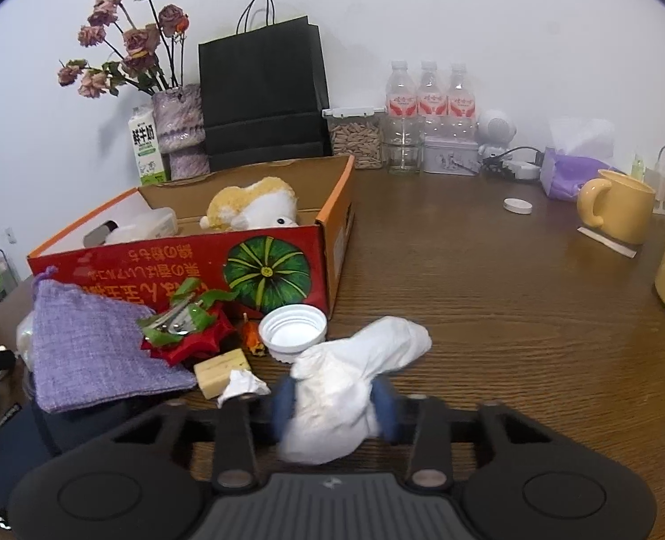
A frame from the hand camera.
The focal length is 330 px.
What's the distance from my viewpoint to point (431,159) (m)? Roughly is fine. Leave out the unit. 0.58
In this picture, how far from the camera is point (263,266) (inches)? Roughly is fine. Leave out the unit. 8
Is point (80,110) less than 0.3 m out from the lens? no
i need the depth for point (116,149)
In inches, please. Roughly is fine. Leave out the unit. 31
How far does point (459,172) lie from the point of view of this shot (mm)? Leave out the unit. 572
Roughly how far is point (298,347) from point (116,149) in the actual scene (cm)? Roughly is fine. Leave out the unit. 97
